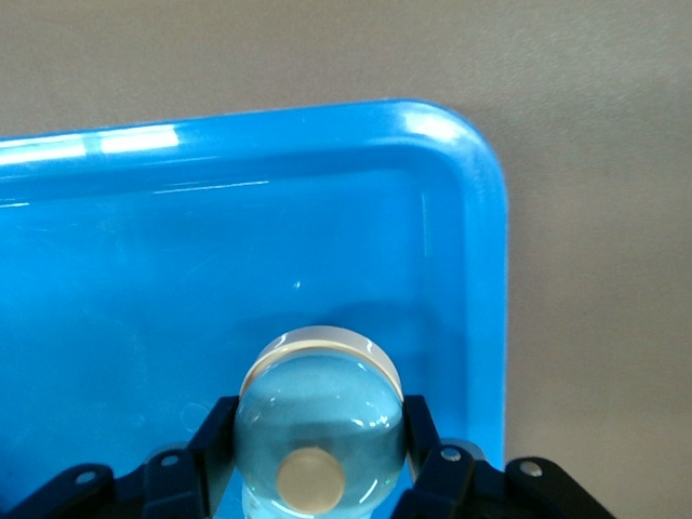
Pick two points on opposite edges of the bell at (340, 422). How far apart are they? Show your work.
Real size ≈ 5.2 cm
Opposite edges: (235, 422), (404, 422)
Size in pixels = 404 - 235 = 169 px
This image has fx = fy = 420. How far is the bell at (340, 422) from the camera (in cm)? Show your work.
Distance from the camera = focal length · real size / size in pixels = 420 · 5.2 / 169 = 12.9 cm
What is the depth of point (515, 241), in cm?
17.4
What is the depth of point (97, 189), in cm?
16.6
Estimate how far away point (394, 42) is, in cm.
15.6
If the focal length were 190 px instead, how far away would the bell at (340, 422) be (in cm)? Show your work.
Distance from the camera = focal length · real size / size in pixels = 190 · 5.2 / 169 = 5.8 cm
